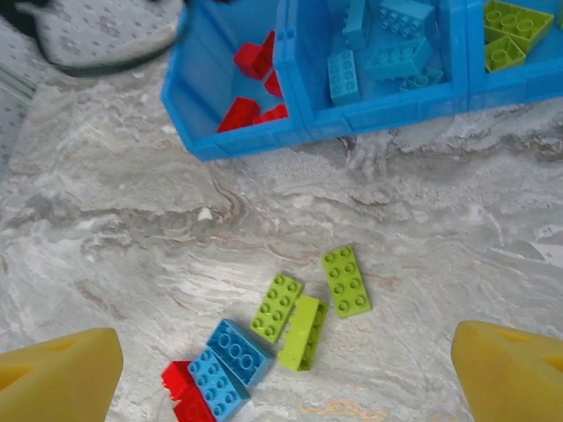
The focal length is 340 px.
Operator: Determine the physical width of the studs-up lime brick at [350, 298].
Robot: around 0.031 meters
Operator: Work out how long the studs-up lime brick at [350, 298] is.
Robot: around 0.064 meters
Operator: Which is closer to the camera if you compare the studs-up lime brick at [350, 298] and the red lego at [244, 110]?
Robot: the studs-up lime brick
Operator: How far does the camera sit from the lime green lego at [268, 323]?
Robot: around 0.340 meters
